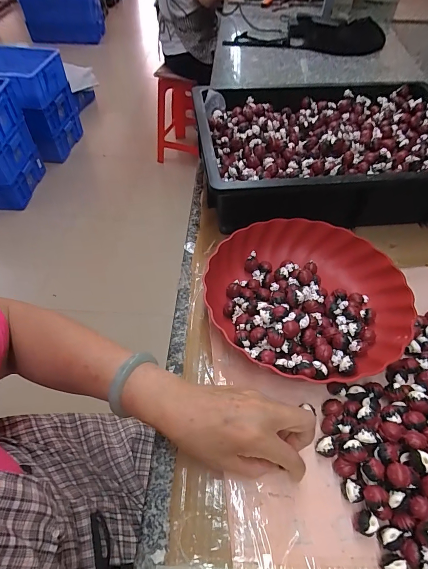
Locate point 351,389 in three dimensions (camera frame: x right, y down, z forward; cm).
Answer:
(15.0, 12.1, 32.3)

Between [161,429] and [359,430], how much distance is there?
0.629 ft

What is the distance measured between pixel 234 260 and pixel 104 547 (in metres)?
0.378

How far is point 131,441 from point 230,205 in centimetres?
34.9

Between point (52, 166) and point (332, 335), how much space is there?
8.657ft

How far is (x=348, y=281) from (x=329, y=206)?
0.378 ft

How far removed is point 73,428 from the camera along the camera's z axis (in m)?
0.381

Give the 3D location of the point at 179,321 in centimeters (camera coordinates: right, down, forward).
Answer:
(-4.7, 5.8, 40.4)

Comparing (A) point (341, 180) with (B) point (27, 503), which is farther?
(A) point (341, 180)

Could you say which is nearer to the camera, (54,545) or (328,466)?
(54,545)

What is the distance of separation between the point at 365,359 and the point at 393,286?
0.108 metres

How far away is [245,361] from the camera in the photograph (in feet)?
1.164

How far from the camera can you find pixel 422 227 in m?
0.550

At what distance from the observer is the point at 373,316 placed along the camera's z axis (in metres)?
0.395

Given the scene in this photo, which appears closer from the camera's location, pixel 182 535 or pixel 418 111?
pixel 182 535

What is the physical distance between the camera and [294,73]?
1065mm

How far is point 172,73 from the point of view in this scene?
197.1 centimetres

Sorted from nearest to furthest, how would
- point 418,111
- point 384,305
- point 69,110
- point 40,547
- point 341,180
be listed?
point 40,547 < point 384,305 < point 341,180 < point 418,111 < point 69,110

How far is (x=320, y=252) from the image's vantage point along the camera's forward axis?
469mm

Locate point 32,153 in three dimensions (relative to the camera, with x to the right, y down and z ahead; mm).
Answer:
(-1102, -741, 2039)

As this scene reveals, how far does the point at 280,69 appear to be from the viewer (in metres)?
1.059

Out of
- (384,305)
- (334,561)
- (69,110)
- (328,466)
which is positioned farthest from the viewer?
(69,110)

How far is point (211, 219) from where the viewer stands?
1.778 feet
